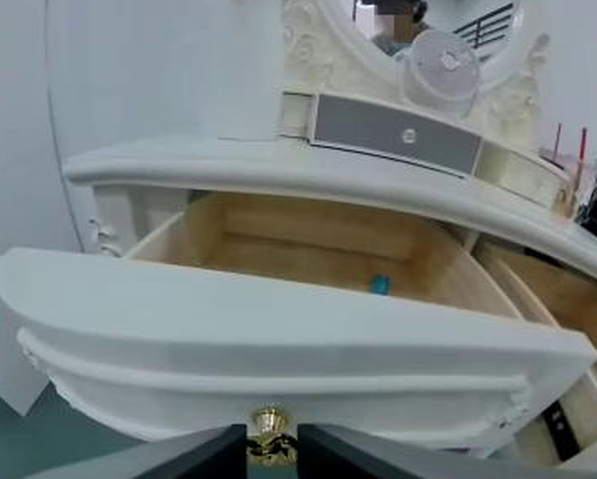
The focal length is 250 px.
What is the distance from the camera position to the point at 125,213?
0.271m

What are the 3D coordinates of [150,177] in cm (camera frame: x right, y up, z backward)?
(-14.0, 6.6, -22.4)

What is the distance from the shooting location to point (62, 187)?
691 mm

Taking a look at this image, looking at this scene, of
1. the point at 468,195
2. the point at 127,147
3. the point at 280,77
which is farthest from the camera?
the point at 280,77

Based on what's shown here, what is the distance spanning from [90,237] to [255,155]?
910 millimetres

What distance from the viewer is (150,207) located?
280 mm

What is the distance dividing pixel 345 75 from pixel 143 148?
0.453 m

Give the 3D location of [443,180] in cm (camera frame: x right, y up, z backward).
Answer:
(17.6, 7.8, -29.8)

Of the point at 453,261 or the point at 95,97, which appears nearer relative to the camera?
the point at 453,261

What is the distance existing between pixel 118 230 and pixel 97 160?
0.091 m

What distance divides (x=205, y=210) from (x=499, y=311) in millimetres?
314

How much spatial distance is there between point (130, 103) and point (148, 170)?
0.576 m

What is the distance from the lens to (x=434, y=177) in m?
0.302

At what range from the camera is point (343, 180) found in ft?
0.728

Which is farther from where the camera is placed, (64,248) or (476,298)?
(64,248)

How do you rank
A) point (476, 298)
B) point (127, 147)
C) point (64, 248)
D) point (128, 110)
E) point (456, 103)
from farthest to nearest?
point (64, 248) → point (128, 110) → point (456, 103) → point (127, 147) → point (476, 298)

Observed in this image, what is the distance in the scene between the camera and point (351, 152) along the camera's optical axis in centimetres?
34.3

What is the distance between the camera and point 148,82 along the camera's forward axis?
1.863 feet

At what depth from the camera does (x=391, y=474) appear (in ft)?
0.170

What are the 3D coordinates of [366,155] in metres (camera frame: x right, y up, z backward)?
(0.091, 0.114, -0.340)

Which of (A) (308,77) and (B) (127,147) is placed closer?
(B) (127,147)

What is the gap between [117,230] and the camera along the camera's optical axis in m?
0.277

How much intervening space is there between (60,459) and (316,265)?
995mm
